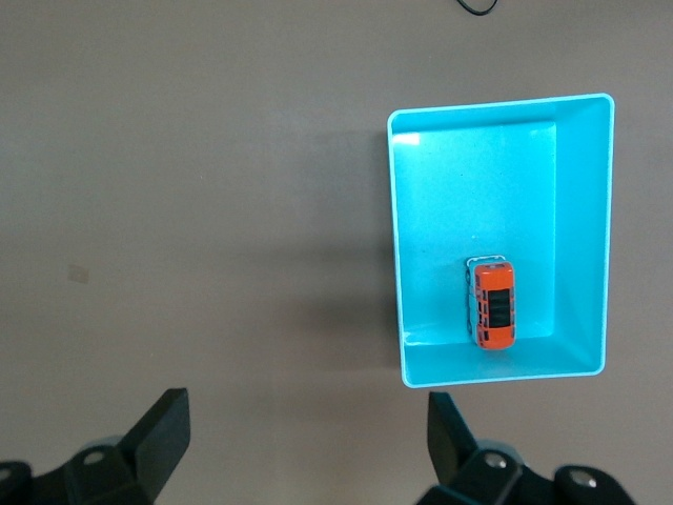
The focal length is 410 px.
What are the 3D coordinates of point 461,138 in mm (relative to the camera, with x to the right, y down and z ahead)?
(160, -152, 532)

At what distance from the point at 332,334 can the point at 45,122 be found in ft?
1.58

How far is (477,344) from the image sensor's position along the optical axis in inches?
21.18

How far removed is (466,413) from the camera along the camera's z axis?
0.59 metres

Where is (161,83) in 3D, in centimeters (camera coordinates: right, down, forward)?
(-23.2, -22.3, 52.7)

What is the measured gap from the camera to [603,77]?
517 millimetres

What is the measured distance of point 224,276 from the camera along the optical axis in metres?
0.57

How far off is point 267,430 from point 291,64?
0.52 metres

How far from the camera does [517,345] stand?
55.4 centimetres

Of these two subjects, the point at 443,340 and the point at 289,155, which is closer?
the point at 289,155

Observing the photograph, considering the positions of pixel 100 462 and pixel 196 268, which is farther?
pixel 196 268

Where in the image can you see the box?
[399, 233]

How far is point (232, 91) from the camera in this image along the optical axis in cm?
52.7

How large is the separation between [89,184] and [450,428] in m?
0.59

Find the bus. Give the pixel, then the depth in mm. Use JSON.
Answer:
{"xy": [493, 305], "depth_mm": 513}

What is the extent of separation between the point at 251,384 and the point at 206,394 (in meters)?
0.07

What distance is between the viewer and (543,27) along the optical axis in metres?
0.51

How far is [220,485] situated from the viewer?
0.62m

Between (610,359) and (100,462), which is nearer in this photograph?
(100,462)
